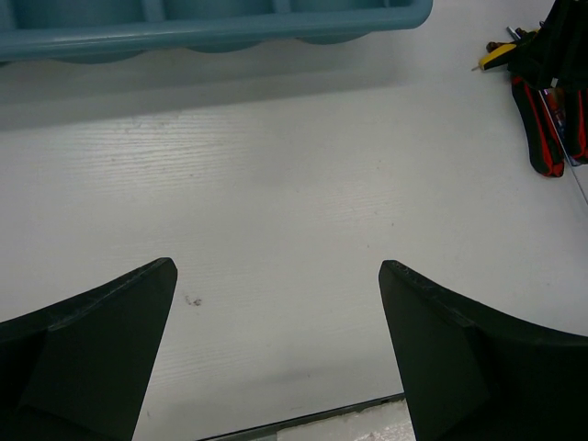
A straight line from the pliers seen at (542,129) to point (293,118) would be 31.8 cm long.
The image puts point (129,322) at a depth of 10.9 cm.
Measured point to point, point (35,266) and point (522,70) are 57.1 cm apart.
